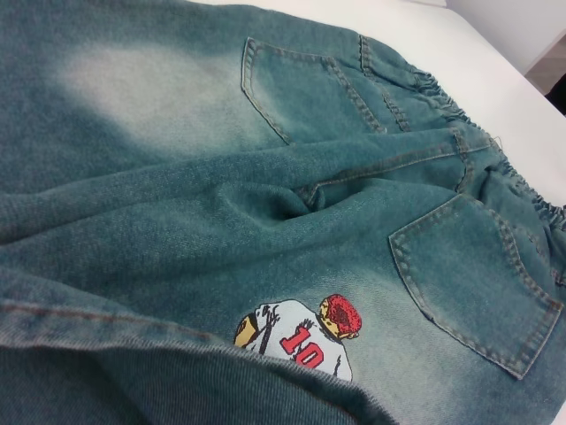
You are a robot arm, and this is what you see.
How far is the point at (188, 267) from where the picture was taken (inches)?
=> Roughly 9.6 in.
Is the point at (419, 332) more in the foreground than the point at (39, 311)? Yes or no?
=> No.
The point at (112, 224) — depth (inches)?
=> Roughly 8.7 in.
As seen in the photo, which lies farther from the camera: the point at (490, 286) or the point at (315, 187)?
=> The point at (490, 286).
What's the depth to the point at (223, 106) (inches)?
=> Roughly 13.9 in.
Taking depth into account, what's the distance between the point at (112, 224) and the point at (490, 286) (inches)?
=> Roughly 10.2 in.
